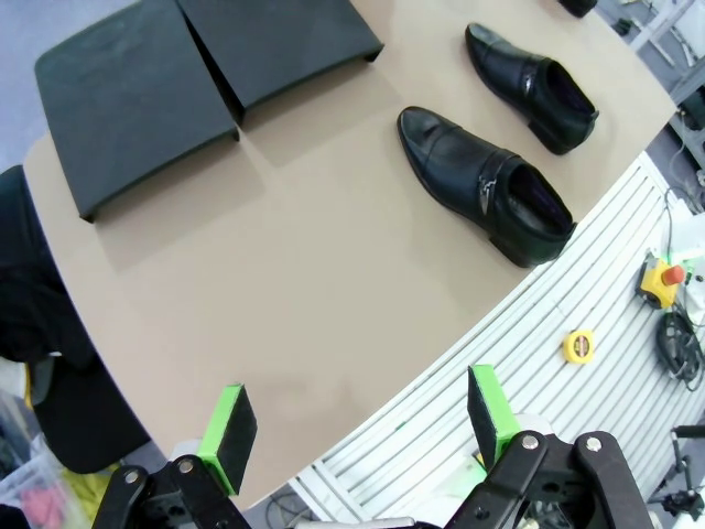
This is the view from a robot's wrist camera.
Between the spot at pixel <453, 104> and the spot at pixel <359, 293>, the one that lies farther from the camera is the spot at pixel <453, 104>.
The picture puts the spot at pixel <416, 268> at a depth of 48.5 centimeters.
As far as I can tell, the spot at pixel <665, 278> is 62.3 centimeters from the camera.
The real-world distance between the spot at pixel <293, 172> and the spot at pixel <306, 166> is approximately 1.9 centimeters.
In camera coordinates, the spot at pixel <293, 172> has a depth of 49.1 centimeters.
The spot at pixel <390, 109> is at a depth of 53.5 centimeters.
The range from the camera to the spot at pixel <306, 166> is 49.6 centimeters.
